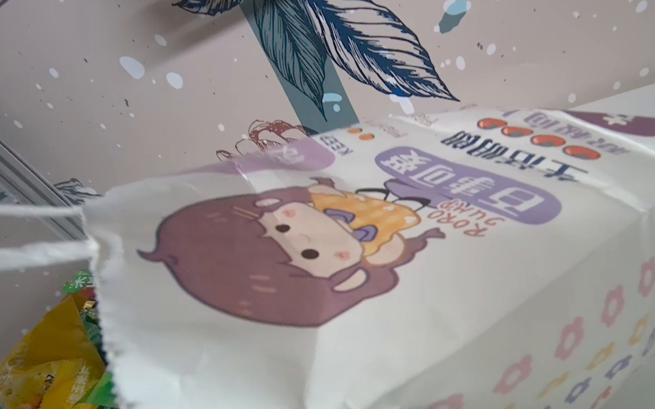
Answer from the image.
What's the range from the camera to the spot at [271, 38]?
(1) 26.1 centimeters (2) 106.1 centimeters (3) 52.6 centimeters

3

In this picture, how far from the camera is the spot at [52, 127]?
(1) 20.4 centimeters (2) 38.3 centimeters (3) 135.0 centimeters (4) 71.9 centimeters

4

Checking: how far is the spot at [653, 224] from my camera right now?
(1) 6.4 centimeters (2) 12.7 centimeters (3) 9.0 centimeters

2

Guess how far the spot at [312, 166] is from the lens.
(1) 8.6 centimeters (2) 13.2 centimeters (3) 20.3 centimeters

3

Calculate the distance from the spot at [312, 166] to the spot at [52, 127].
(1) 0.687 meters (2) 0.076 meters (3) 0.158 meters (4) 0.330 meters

1

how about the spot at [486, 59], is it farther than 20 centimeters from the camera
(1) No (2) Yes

2

